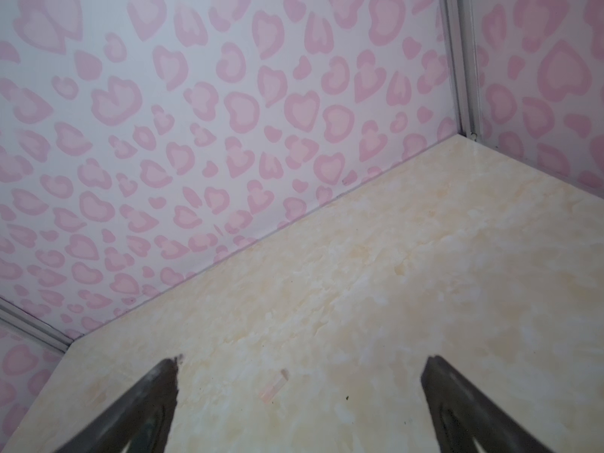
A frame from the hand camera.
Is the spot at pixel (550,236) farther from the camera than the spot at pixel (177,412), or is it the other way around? the spot at pixel (177,412)
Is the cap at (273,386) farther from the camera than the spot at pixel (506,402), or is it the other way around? the cap at (273,386)
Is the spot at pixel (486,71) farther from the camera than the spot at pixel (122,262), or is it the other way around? the spot at pixel (122,262)
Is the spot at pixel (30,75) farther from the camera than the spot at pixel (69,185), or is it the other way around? the spot at pixel (69,185)
